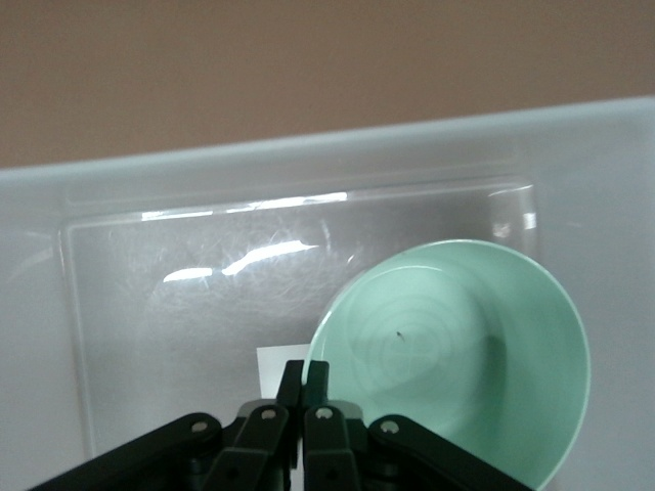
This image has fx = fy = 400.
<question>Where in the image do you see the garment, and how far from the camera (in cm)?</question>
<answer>I'd need a view that shows the garment, and this one doesn't.</answer>
<question>please estimate depth for the bowl at <461, 353>
Reply in plain English.</question>
<answer>The bowl at <461, 353> is at a depth of 20.2 centimetres.</answer>
